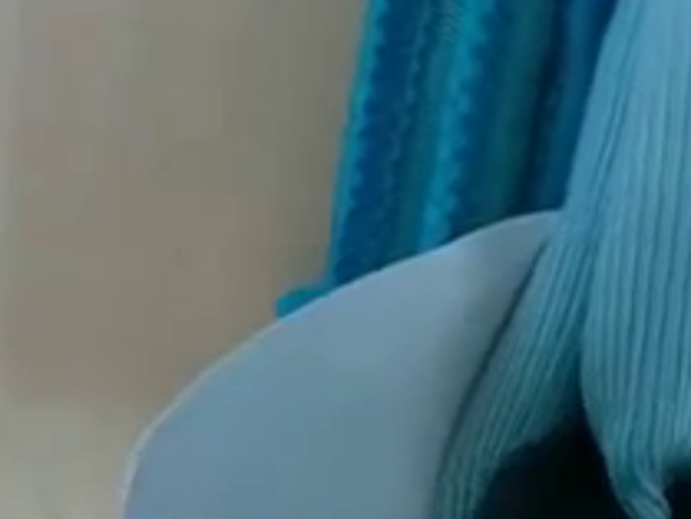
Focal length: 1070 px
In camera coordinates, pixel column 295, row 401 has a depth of 9.3 centimetres.
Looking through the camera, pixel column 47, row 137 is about 9.5 centimetres away.
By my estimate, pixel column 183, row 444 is 9.7 centimetres from the camera.
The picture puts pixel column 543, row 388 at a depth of 8.8 centimetres.
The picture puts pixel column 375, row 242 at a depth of 9.6 centimetres.
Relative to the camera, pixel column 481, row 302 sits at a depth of 9.0 centimetres.
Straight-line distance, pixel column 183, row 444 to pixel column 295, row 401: 1.1 centimetres.
